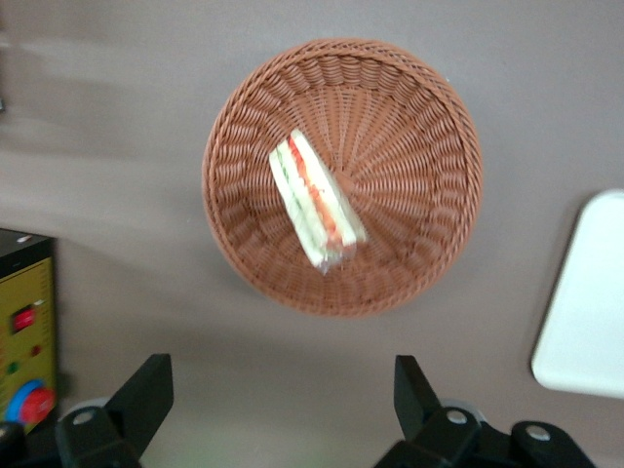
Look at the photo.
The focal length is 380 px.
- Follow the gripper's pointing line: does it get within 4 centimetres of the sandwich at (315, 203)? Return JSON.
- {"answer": false}
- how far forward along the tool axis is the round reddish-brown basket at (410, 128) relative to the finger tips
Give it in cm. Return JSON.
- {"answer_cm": 28.0}
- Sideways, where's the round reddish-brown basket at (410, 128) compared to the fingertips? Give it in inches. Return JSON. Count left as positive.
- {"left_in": -4.7}
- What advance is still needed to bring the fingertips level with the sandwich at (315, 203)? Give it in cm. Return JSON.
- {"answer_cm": 20.6}
